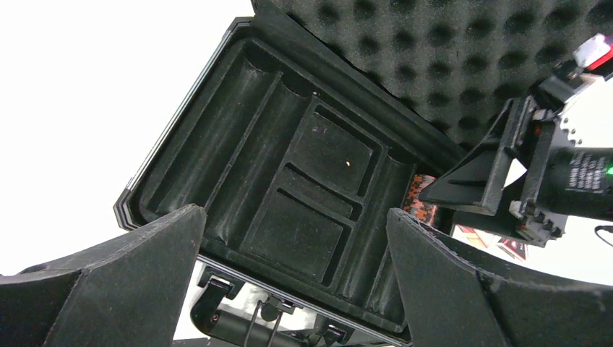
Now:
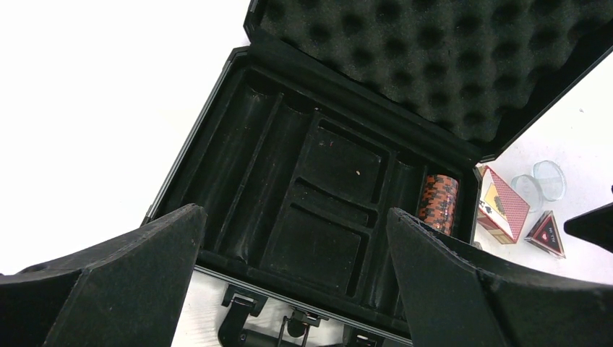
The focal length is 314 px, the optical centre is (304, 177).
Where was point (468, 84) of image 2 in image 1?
[469, 89]
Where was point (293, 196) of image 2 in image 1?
[280, 181]
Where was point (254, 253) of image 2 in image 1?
[234, 234]
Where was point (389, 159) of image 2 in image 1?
[381, 153]
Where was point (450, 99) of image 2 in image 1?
[450, 101]
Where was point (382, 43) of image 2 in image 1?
[391, 33]
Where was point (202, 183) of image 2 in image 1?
[187, 158]
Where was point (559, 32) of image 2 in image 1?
[567, 50]
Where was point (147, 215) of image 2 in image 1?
[127, 188]
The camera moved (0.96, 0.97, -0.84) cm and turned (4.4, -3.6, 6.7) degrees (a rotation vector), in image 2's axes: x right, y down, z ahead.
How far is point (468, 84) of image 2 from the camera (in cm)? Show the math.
Same point in image 1: (469, 89)
Lens distortion: small
Corrected for the turn = (469, 89) rotated by (-4.4, 3.6, -6.7) degrees = (481, 92)
Parallax in x = 481 - 468 = 13 px
Pixels from centre = 481 - 304 = 177 px
Depth = (focal length * move right - pixels from centre * move ahead) / parallax = (314 * 0.96 - 177 * (-0.84)) / 13 = (301.44 - (-148.68)) / 13 = 450.12 / 13 = 34.6 cm
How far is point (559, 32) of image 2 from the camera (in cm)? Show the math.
Same point in image 1: (567, 50)
Lens distortion: small
Corrected for the turn = (567, 50) rotated by (-4.4, 3.6, -6.7) degrees = (577, 40)
Parallax in x = 577 - 559 = 18 px
Pixels from centre = 577 - 304 = 273 px
Depth = (focal length * move right - pixels from centre * move ahead) / parallax = (314 * 0.96 - 273 * (-0.84)) / 18 = (301.44 - (-229.32)) / 18 = 530.76 / 18 = 29.5 cm
